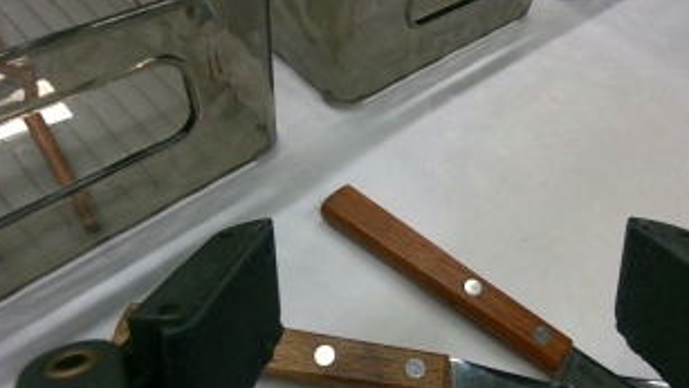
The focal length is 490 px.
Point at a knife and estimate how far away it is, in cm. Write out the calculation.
Pixel: (353, 214)
Edge pixels: (532, 362), (555, 329)
Size in pixels = √((555 - 532)² + (362 - 329)²) = 40 px
Physical size ≈ 1.3 cm
Distance = focal length × physical size / size in pixels = 490 × 1.3 / 40 = 15.9 cm
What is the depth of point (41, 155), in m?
0.176
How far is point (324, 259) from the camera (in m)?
0.174
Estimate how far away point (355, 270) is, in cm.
17.4
